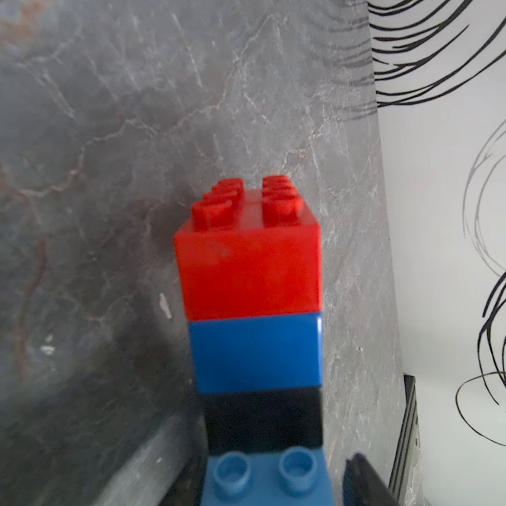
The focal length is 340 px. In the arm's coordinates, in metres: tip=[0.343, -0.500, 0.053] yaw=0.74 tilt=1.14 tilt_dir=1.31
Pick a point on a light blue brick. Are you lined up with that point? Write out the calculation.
Light blue brick: pixel (265, 505)
Going straight down, the gripper lands at: (170, 439)
Offset right in the picture ≈ -0.016 m, after correcting for the viewing angle (in raw pixels, the point is right of the landing spot)
Offset up in the picture ≈ -0.001 m
Picture right, in the arm's axes = (cos(yaw), sin(yaw)) = (cos(0.74), sin(0.74)) = (0.738, 0.674)
Picture up, in the arm's axes = (-sin(yaw), cos(yaw)) = (-0.674, 0.738)
Move = offset right × picture right + offset up × picture up = -0.016 × (0.738, 0.674) + (-0.001) × (-0.674, 0.738) = (-0.011, -0.012) m
Goal = tip + move = (0.343, -0.500) + (-0.011, -0.012) = (0.332, -0.512) m
Length of the move = √((-0.011)² + (-0.012)²) = 0.016 m
Lined up (within 0.02 m)? 0.016 < 0.02, so yes
